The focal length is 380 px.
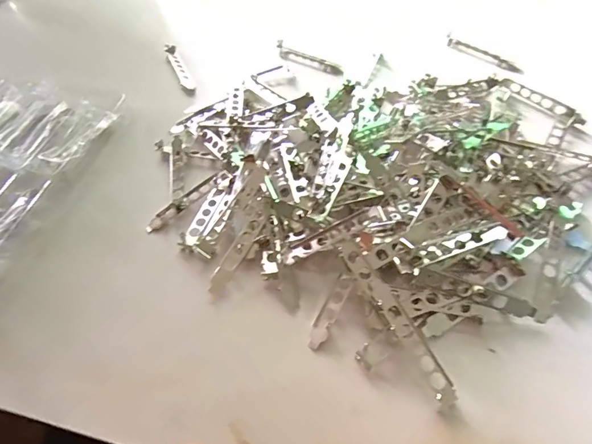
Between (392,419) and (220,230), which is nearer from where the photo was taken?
(392,419)

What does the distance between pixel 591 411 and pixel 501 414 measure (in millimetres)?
73

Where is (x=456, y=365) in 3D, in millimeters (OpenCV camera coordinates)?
(146, 131, 345)

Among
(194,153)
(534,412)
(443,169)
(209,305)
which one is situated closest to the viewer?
(534,412)

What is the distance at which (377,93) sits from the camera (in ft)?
1.775

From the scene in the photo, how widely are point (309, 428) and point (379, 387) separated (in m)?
0.073

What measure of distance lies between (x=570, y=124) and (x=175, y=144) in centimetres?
51.4

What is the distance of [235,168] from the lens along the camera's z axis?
0.478 m

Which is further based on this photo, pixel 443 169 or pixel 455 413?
pixel 443 169

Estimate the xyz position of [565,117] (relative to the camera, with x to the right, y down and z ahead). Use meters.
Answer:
(0.351, -0.136, 0.494)

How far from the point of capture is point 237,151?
1.613 ft

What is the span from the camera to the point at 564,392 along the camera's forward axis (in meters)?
0.329

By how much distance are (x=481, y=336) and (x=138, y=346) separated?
0.364 m

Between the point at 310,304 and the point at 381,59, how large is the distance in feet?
1.389

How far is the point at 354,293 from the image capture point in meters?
0.375

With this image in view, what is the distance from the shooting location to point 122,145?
1.754 feet

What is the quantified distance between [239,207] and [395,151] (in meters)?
0.196

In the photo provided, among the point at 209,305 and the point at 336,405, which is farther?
the point at 209,305

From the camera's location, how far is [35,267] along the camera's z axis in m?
0.450

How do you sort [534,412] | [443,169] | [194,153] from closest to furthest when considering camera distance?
[534,412] → [443,169] → [194,153]

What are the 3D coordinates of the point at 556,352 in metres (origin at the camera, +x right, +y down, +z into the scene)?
(0.238, 0.119, 0.347)

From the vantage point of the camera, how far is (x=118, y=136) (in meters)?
0.544

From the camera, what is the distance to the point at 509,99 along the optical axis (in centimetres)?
52.4
